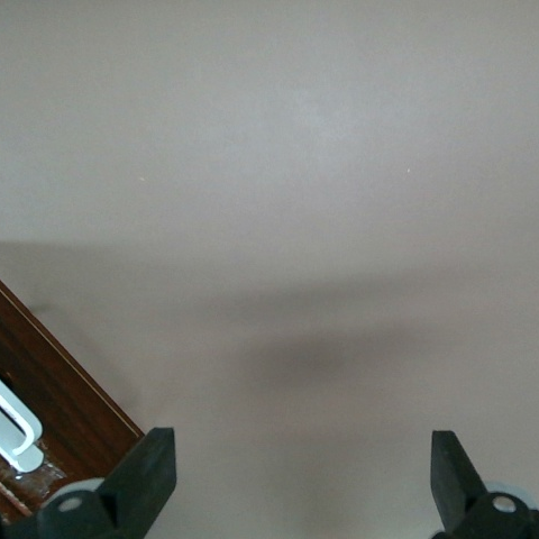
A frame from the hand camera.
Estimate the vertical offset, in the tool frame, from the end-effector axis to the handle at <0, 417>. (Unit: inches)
5.4 in down
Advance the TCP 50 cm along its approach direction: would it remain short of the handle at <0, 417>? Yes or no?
No
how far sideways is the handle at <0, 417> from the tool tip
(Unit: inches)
12.7 in to the left
